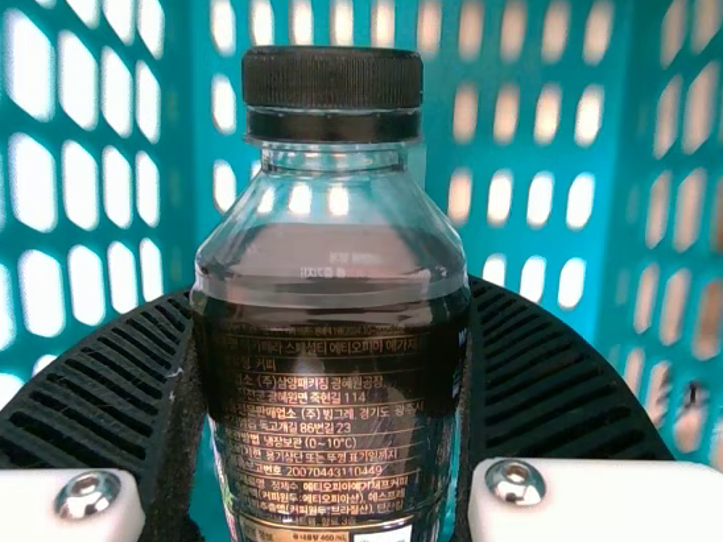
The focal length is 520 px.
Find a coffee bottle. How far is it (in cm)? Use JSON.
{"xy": [334, 383], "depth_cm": 9.9}
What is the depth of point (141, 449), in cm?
8.2
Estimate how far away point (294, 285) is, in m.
0.097
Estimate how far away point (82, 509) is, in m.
0.066
